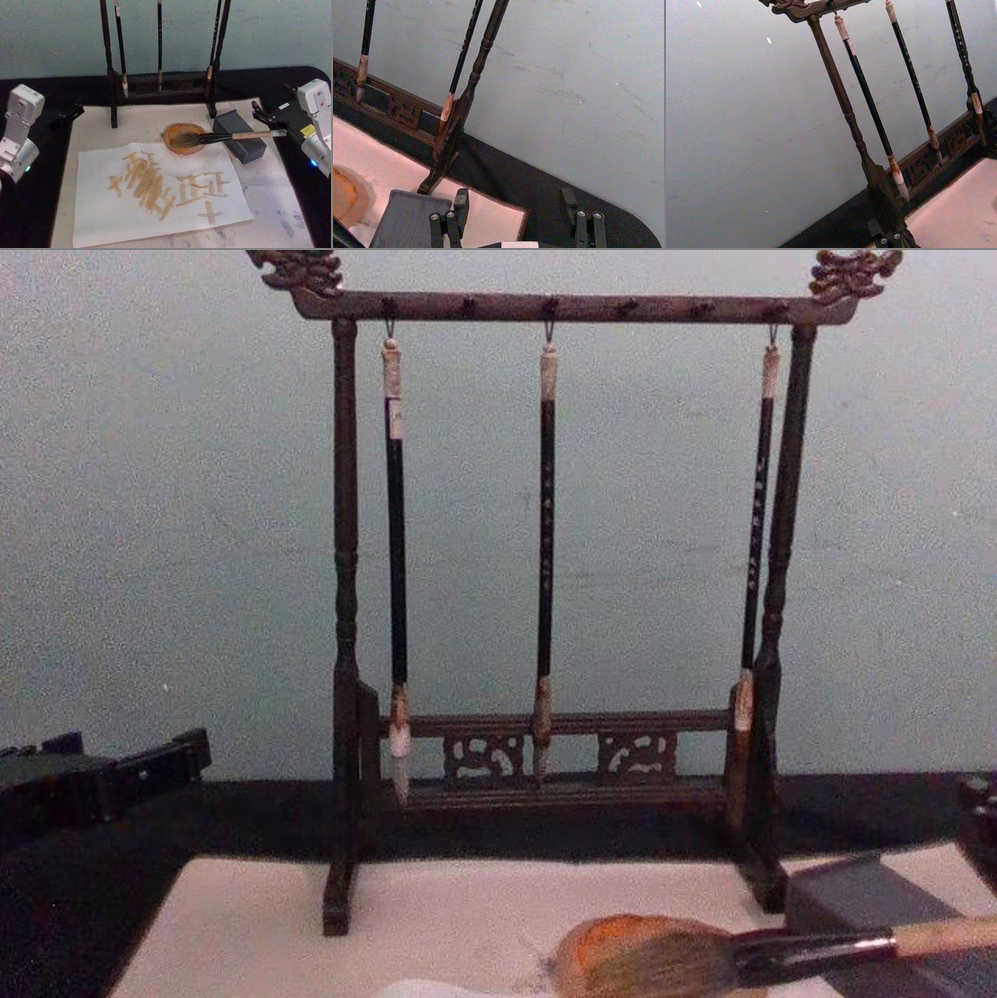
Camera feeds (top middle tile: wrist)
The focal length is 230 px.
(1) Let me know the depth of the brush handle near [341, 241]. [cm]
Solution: Around 17.1 centimetres.
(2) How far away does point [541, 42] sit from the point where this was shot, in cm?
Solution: That's 38.0 centimetres.
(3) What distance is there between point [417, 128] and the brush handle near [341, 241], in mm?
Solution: It comes to 167 millimetres.
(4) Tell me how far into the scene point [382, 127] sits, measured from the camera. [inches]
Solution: Depth: 15.4 inches.
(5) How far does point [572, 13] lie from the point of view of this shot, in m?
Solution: About 0.353 metres.
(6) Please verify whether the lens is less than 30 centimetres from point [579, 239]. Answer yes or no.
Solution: yes
